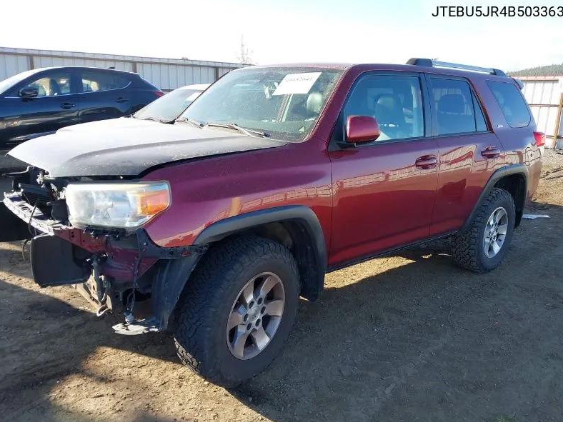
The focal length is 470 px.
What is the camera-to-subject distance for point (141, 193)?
2.31m

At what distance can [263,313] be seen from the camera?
9.66 feet

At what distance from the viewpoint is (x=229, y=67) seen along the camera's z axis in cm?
1832

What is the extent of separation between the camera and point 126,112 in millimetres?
9005

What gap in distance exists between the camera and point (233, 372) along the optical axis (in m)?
2.74

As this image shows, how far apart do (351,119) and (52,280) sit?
196 cm

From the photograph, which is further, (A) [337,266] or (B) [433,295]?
(B) [433,295]

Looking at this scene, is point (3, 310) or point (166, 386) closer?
point (166, 386)

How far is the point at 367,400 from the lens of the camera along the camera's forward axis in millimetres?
2765

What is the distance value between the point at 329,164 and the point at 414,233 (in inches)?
50.1

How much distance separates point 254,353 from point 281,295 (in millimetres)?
389

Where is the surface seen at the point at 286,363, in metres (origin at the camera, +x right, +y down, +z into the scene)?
(0.03, 1.00, 3.09)

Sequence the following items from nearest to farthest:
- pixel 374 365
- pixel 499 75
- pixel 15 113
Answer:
pixel 374 365, pixel 499 75, pixel 15 113

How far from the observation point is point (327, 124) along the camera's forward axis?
3128mm

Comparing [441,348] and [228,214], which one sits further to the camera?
[441,348]

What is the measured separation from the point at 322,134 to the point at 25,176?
6.75 ft

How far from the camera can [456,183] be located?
13.5 ft

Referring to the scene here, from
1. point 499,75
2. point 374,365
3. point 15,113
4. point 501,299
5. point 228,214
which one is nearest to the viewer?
point 228,214

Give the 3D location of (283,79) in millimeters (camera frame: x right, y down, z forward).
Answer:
(14, -993, 3589)

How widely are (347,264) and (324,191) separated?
0.72 meters

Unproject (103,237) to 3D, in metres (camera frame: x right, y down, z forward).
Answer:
(-0.88, 0.13, 2.37)

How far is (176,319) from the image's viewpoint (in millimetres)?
2619

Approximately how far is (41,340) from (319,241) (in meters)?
1.97
